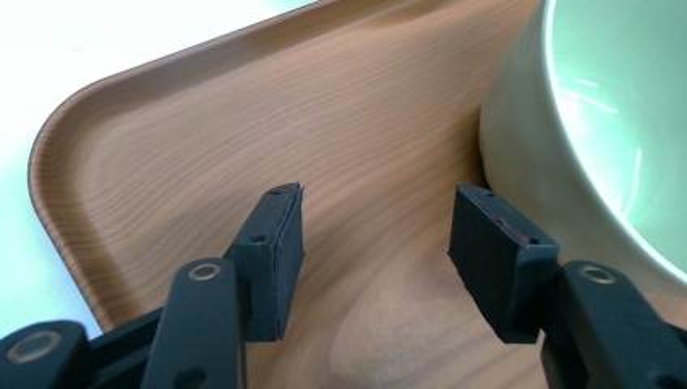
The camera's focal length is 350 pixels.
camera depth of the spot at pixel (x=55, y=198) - 141 mm
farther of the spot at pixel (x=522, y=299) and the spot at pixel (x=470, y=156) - the spot at pixel (x=470, y=156)
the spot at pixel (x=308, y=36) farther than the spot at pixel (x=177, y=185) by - 46 mm
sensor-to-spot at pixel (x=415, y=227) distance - 193 mm
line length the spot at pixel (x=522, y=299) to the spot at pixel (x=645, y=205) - 186 mm
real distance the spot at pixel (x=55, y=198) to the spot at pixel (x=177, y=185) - 45 mm
